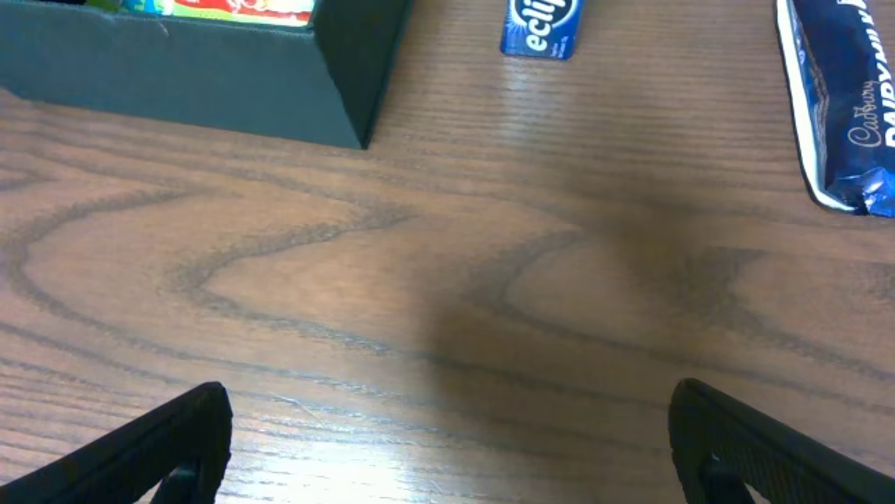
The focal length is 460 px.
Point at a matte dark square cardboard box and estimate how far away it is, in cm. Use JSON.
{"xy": [277, 81], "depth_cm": 18.9}
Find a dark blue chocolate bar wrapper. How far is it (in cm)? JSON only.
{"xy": [831, 44], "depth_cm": 21.4}
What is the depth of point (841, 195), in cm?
19.4
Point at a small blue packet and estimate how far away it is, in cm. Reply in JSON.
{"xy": [548, 44], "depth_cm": 23.3}
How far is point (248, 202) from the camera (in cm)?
22.3
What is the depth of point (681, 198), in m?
0.211
